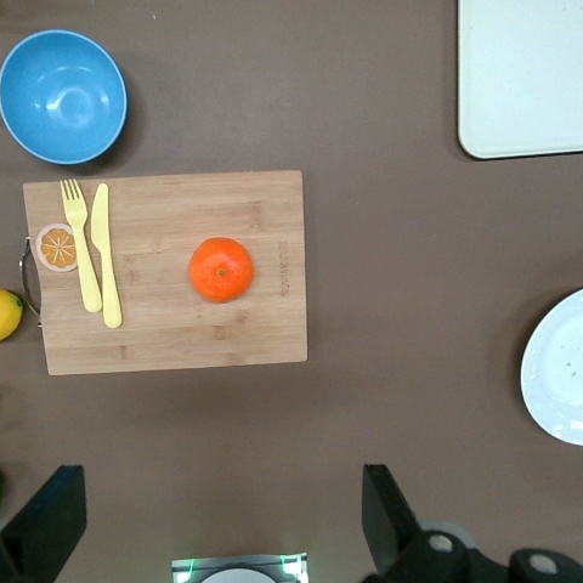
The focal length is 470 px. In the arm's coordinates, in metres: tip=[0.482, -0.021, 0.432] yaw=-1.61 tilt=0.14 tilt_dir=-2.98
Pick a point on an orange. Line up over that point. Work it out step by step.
Orange: pixel (221, 269)
Going straight down, the gripper lands at: (236, 280)
Gap right in the picture ≈ -0.016 m
Gap up in the picture ≈ 0.013 m
Picture right, in the arm's axes = (cos(yaw), sin(yaw)) = (cos(-1.61), sin(-1.61)) = (-0.039, -0.999)
Picture up, in the arm's axes = (-sin(yaw), cos(yaw)) = (0.999, -0.039)
Move = gap right * picture right + gap up * picture up = -0.016 * (-0.039, -0.999) + 0.013 * (0.999, -0.039) = (0.014, 0.015) m
Goal = tip + move = (0.482, -0.021) + (0.014, 0.015) = (0.496, -0.006) m
Distance to move = sqrt(0.014^2 + 0.015^2) = 0.021 m
Already lined up (within 0.02 m)? 0.021 >= 0.02, so no
